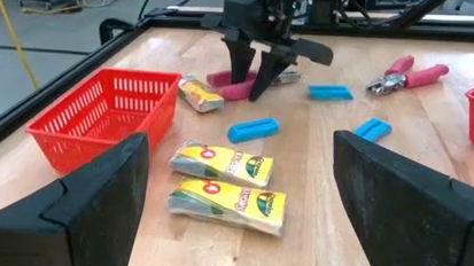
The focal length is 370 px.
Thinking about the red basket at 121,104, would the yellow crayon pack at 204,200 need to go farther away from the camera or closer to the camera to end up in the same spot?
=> farther
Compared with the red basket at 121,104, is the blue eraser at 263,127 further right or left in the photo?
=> right
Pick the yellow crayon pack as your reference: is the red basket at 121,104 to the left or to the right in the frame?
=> left
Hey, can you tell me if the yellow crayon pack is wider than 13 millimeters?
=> Yep
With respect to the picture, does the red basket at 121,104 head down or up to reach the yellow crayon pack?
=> down
